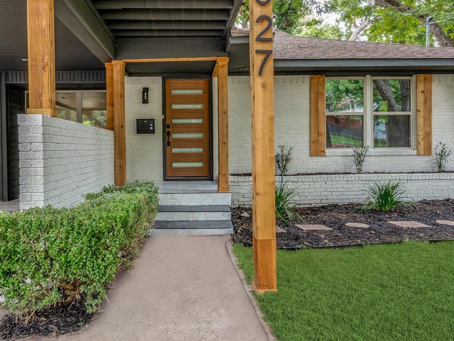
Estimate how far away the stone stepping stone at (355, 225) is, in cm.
466.4
